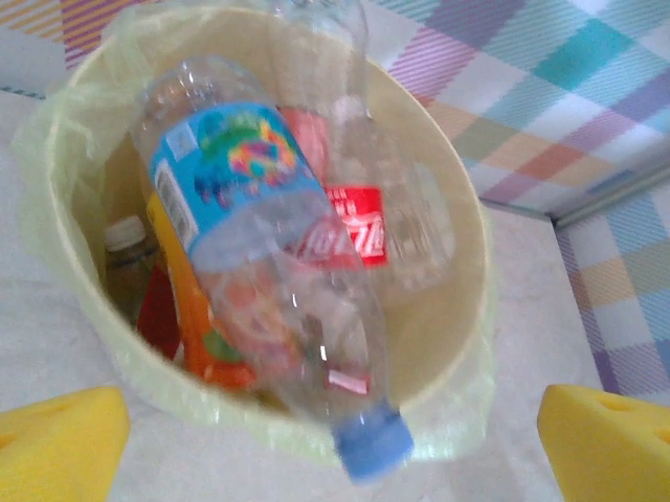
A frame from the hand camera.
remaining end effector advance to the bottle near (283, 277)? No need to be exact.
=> About 8 cm
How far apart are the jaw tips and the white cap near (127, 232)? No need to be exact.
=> About 28 cm
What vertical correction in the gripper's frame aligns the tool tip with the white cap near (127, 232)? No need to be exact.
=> 5 cm down
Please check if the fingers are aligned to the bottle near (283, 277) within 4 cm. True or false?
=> True
